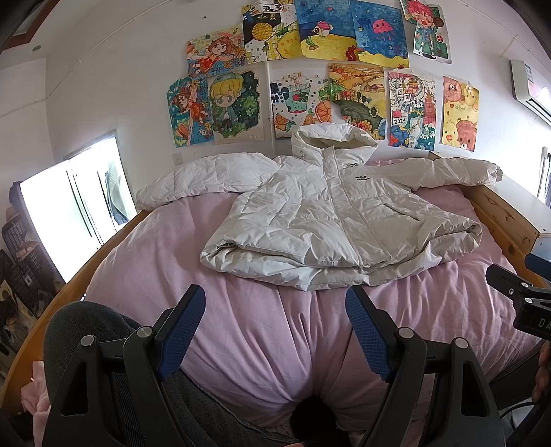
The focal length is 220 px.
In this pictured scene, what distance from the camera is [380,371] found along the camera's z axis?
63mm

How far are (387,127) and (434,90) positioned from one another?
0.370 meters

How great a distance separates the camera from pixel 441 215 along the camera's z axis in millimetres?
307

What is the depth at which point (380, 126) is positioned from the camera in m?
0.881

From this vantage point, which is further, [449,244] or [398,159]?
[398,159]

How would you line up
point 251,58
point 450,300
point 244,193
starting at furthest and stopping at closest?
point 251,58, point 244,193, point 450,300

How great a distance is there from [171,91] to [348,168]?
3.263 feet

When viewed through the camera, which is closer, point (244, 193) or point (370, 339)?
point (370, 339)

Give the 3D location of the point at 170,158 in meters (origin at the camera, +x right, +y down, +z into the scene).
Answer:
(-0.563, -0.349, 1.031)

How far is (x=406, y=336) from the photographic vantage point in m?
0.065

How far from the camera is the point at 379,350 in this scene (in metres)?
0.068

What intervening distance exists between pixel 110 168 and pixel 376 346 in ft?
4.998

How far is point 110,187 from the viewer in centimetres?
109.0

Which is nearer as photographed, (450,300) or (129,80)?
(450,300)

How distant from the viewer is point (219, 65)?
85.6cm

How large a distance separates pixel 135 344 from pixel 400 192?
68.7cm

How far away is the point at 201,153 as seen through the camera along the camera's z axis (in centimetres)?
102.0

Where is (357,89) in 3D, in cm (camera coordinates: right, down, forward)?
(38.3, -62.9, 81.6)

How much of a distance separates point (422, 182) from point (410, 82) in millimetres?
602

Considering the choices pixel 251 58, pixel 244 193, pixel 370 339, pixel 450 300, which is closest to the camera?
pixel 370 339

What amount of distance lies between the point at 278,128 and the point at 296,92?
201 mm

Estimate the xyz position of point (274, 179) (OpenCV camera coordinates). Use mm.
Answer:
(-3, -134, 655)

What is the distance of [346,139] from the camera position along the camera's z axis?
82.5cm
